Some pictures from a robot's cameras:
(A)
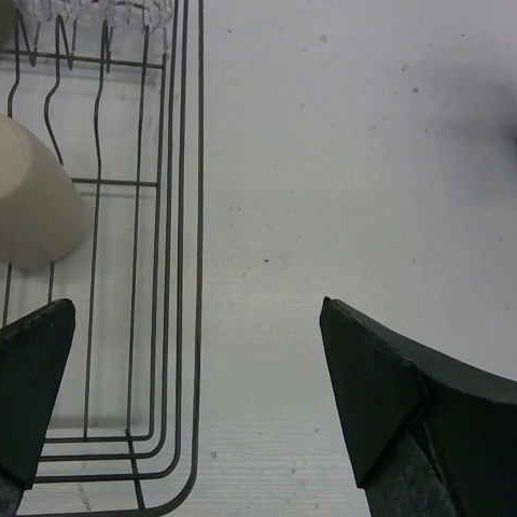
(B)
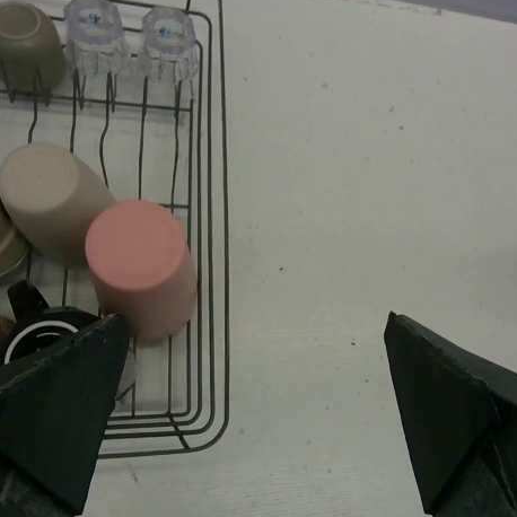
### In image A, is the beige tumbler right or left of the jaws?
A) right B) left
B) left

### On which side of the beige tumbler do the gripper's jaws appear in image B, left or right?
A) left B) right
B) right

